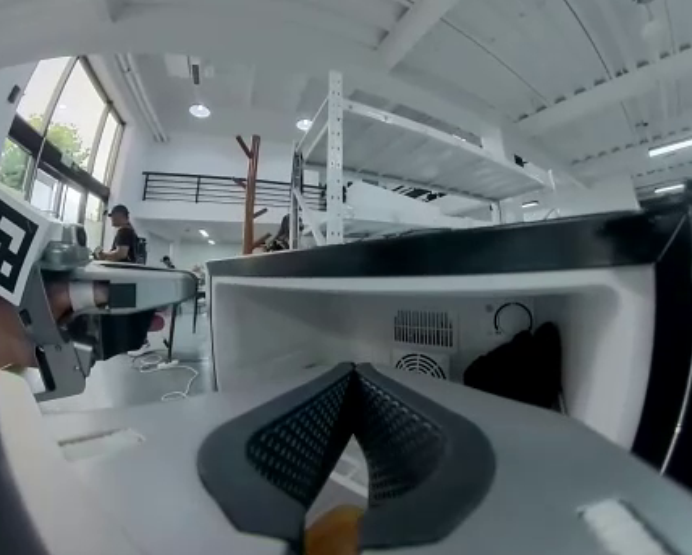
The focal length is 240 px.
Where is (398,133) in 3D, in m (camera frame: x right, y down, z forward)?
(0.230, -0.636, 0.945)

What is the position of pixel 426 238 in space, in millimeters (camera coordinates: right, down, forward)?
(39, -19, 114)

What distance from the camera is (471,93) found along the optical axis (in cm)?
178.1

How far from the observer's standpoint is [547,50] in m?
1.04

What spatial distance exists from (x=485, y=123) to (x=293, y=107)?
4040 millimetres

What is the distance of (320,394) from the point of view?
0.08 m

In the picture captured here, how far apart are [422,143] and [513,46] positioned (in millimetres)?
1428

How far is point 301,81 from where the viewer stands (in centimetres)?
348.8

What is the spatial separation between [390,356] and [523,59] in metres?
2.48

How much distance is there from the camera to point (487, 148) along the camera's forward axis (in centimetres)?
207.7

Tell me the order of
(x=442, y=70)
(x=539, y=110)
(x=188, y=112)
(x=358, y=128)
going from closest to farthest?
1. (x=358, y=128)
2. (x=442, y=70)
3. (x=539, y=110)
4. (x=188, y=112)

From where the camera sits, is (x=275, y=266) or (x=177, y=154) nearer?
(x=275, y=266)

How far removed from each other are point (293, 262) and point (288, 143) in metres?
6.78

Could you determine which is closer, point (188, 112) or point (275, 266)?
point (275, 266)

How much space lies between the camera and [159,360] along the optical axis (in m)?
2.17

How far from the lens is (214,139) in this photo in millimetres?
5550

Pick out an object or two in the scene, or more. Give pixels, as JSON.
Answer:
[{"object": "container", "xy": [330, 538]}]

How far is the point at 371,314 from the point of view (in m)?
0.38
